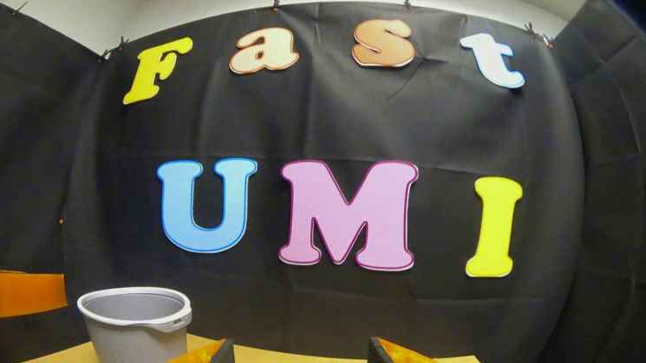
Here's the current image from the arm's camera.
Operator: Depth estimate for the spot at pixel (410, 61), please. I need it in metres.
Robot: About 0.704 metres from the camera.
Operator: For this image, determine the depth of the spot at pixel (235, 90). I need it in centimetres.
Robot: About 73.0 centimetres.
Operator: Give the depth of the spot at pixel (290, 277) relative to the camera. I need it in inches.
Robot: It's about 24.8 inches away.
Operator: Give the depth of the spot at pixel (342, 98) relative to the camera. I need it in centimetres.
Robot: Around 69.5 centimetres.
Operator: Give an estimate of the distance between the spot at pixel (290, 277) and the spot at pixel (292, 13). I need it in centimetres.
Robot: It's about 91.9 centimetres.
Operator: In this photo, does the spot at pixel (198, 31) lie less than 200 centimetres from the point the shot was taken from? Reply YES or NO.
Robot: YES.
